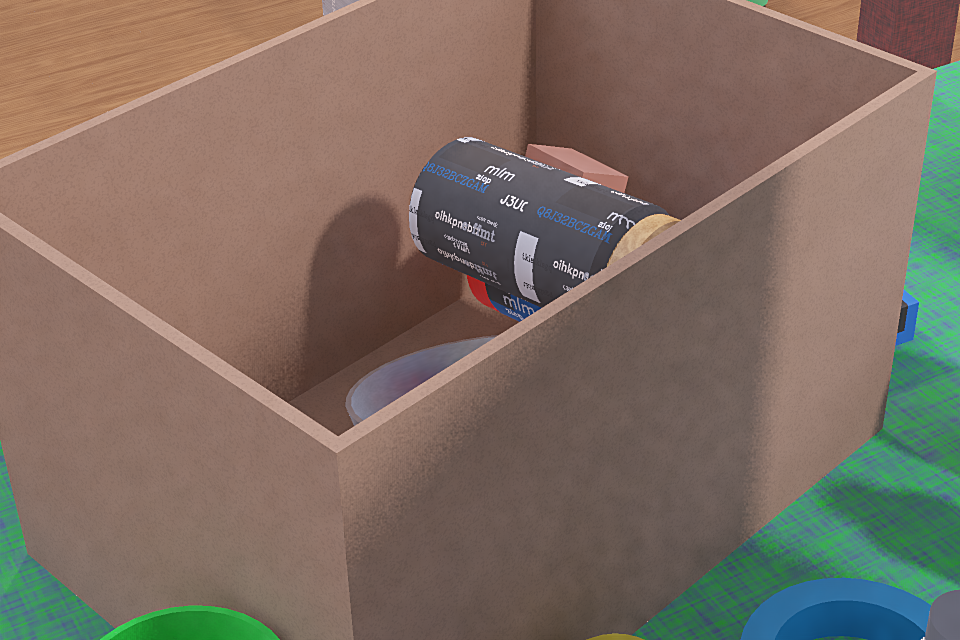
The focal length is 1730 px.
Input: Is the jar at 523,220 at less than 0.4 metres from the camera? Reply YES or NO.
Output: NO.
Input: Could you estimate how far the spot at pixel 493,77 is from the camera? (Unit: meters) Number only.
Output: 0.988
Input: Give an estimate of the distance between the spot at pixel 826,137 and the spot at pixel 434,449. (Unit: meters) Number only.
Output: 0.249
Input: What's the z-distance of the spot at pixel 118,329 from the camera? (Unit: meters) Number only.
Output: 0.687
Input: Work out which of the spot at pixel 330,0 and the spot at pixel 638,549 is closer to the camera.
Output: spot at pixel 638,549
